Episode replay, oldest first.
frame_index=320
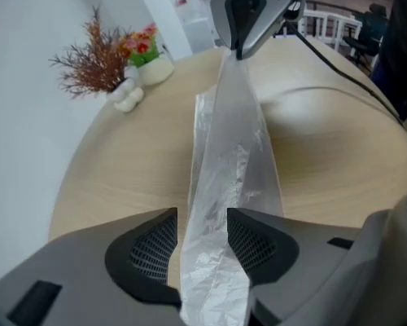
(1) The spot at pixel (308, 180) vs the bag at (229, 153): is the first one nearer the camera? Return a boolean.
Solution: True
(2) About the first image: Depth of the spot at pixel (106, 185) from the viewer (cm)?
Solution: About 22.0 cm
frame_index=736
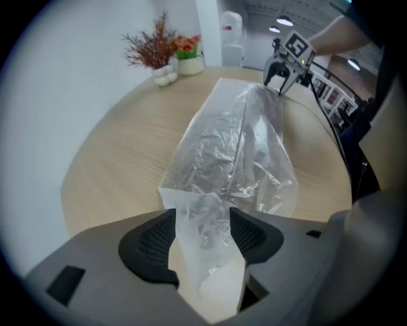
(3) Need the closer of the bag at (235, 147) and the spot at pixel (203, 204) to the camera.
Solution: The spot at pixel (203, 204)
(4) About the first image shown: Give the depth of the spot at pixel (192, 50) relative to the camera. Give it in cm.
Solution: About 106.5 cm
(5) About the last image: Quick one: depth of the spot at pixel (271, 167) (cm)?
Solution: About 13.8 cm
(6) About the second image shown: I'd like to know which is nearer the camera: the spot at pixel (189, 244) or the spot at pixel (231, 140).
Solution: The spot at pixel (189, 244)
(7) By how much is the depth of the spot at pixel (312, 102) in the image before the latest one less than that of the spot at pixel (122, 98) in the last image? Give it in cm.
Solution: 24.3 cm
